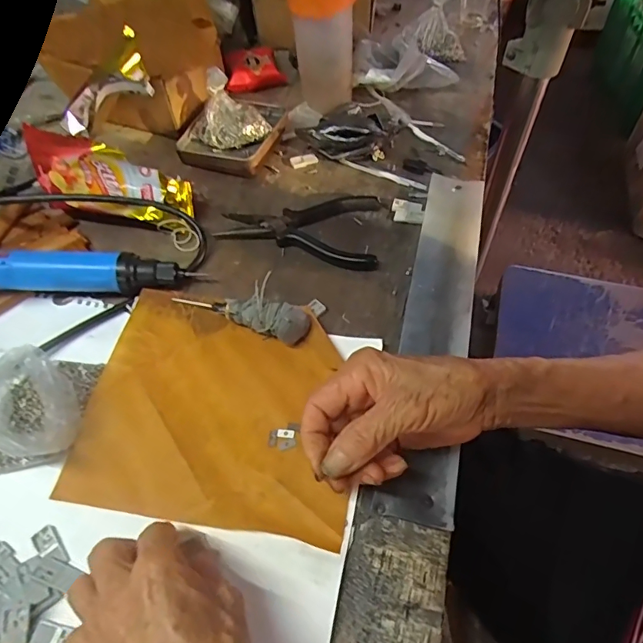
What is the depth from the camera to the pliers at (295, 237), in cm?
45.4
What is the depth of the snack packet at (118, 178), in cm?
42.7
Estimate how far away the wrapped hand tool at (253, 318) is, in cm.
38.0
